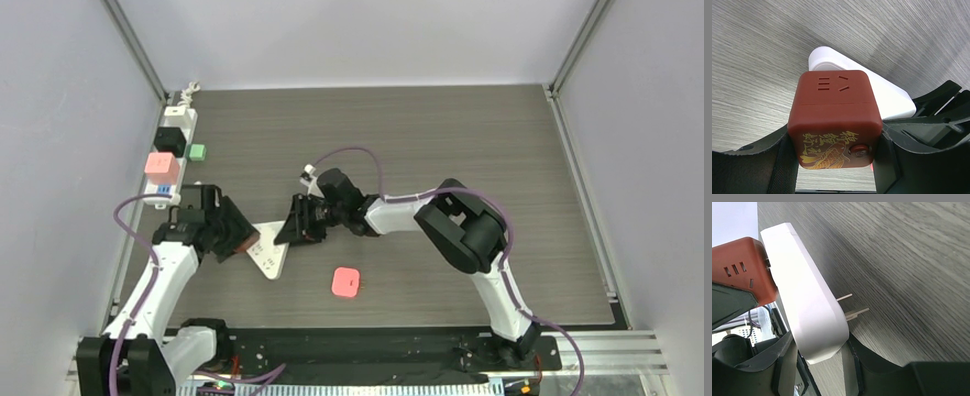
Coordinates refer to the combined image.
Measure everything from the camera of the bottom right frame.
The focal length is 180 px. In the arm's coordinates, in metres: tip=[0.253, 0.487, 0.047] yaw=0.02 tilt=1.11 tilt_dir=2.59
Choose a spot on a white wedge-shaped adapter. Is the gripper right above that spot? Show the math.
White wedge-shaped adapter: pixel (805, 301)
Going straight down, the gripper lands at: (855, 323)
Gap right in the picture ≈ 0.021 m, ignoring height (the point only appears left of the landing spot because of the viewpoint)
Gap up in the picture ≈ 0.037 m
Picture right, in the arm's axes = (cos(yaw), sin(yaw)) = (cos(0.02), sin(0.02)) = (1.000, 0.020)
Picture up, in the arm's axes = (-sin(yaw), cos(yaw)) = (-0.020, 1.000)
Move = gap right × picture right + gap up × picture up = 0.021 × (1.000, 0.020) + 0.037 × (-0.020, 1.000) = (0.020, 0.037) m
Target = tip + move = (0.253, 0.487) + (0.020, 0.037) = (0.273, 0.524) m
Distance to move = √(0.020² + 0.037²) = 0.042 m
Lined up (within 0.02 m)? 0.042 ≥ 0.02, so no
